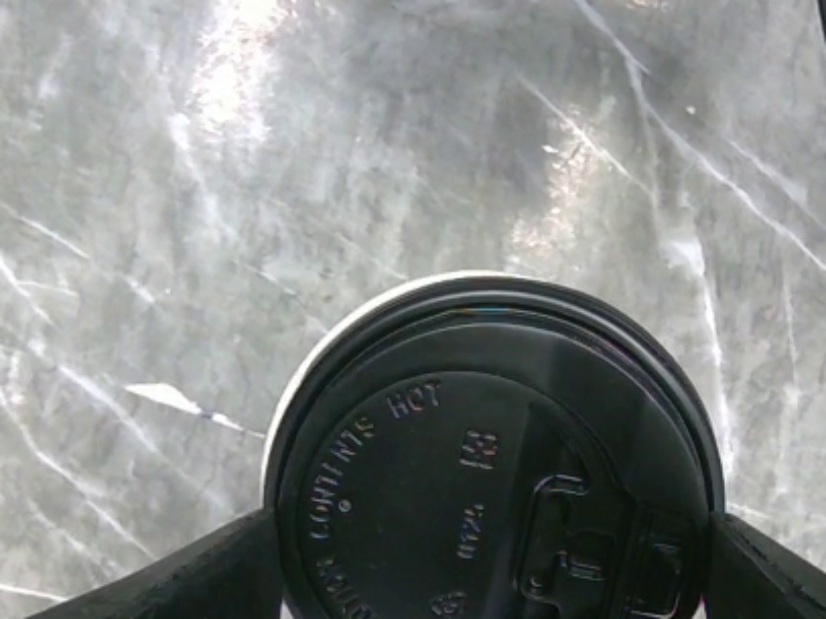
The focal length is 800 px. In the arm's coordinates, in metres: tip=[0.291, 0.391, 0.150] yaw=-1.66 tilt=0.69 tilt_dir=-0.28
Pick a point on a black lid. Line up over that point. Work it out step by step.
Black lid: at (492, 465)
Going straight down, the gripper lands at: (490, 531)
Gap right in the picture ≈ 0.000 m
Gap up in the picture ≈ 0.013 m
Picture right, in the arm's axes = (cos(yaw), sin(yaw)) = (cos(-1.66), sin(-1.66)) = (-0.089, -0.996)
Picture up, in the arm's axes = (-sin(yaw), cos(yaw)) = (0.996, -0.089)
Move = gap right × picture right + gap up × picture up = 0.000 × (-0.089, -0.996) + 0.013 × (0.996, -0.089) = (0.013, -0.001) m
Goal = tip + move = (0.291, 0.391) + (0.013, -0.001) = (0.304, 0.390) m
Distance to move = √(0.013² + (-0.001)²) = 0.013 m
Lined up before the move (within 0.02 m)? 0.013 < 0.02, so yes
